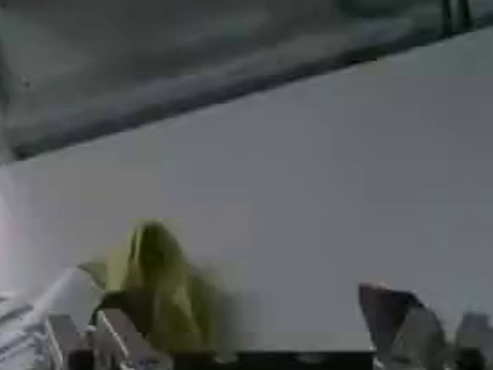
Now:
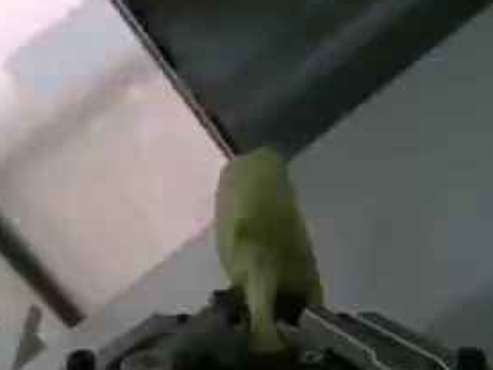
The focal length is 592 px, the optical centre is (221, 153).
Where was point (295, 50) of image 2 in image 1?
[104, 84]
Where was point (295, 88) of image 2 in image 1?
[77, 118]
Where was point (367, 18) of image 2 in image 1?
[172, 81]
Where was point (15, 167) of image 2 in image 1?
out of view
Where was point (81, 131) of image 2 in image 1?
out of view
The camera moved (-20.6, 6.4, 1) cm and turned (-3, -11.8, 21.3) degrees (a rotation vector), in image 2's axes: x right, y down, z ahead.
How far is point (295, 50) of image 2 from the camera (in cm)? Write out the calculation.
In image 1: (104, 84)
Lens distortion: small
Corrected for the turn = (104, 84) rotated by (3, 11.8, -21.3) degrees = (202, 79)
Shift in x = 202 - 295 = -93 px
Pixels from centre = 202 - 221 = -19 px
Depth = (focal length × move right - pixels from centre × move ahead) / shift = (592 × (-20.6) - (-19) × 1) / (-93) = (-12195.2 - (-19)) / (-93) = -12176.2 / (-93) = 130.9 cm
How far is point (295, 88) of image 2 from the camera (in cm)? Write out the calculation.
In image 1: (77, 118)
Lens distortion: small
Corrected for the turn = (77, 118) rotated by (3, 11.8, -21.3) degrees = (190, 120)
Shift in x = 190 - 295 = -105 px
Pixels from centre = 190 - 221 = -31 px
Depth = (focal length × move right - pixels from centre × move ahead) / shift = (592 × (-20.6) - (-31) × 1) / (-105) = (-12195.2 - (-31)) / (-105) = -12164.2 / (-105) = 115.8 cm
